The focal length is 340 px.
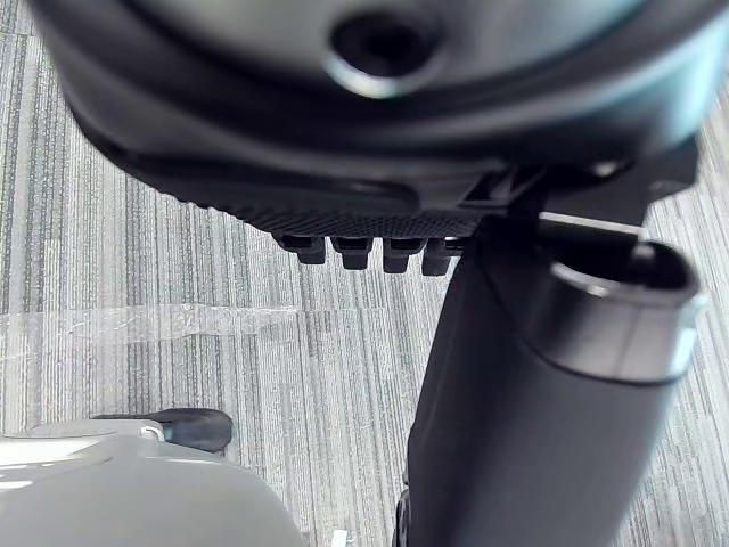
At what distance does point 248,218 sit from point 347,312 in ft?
1.908

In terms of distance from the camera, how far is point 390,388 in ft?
2.192

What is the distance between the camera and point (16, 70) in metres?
0.523

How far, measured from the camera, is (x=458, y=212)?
2.45 inches

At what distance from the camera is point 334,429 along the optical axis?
2.029ft

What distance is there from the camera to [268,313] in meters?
0.605

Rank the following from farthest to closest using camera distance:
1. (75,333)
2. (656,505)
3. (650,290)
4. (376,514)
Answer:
(656,505)
(376,514)
(75,333)
(650,290)

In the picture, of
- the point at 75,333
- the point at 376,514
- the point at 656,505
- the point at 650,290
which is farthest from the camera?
the point at 656,505

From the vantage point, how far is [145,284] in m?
0.547

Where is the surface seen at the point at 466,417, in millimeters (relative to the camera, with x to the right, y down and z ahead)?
(16, 23, 60)

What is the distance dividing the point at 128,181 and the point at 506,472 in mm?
701

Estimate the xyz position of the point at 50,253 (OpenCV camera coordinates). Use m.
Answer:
(-0.501, -0.058, 0.509)

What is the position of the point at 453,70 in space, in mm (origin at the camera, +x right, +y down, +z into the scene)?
(10, -29, 44)

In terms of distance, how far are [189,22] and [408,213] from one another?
41 millimetres

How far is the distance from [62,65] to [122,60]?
0.012m

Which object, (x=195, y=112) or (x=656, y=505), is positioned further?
(x=656, y=505)

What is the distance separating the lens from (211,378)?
0.562m

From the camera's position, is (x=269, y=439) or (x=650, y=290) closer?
(x=650, y=290)

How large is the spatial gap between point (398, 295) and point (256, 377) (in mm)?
312

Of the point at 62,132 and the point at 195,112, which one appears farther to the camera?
the point at 62,132

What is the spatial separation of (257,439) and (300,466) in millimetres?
89

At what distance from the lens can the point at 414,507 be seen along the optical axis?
2.98 inches

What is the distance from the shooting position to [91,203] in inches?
21.17
